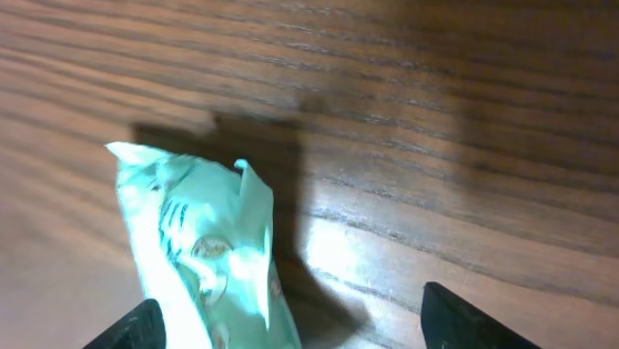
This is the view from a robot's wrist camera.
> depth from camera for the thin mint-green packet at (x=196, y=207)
112 mm.
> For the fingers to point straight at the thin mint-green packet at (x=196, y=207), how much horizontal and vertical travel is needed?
26 mm to the left / 19 mm up.
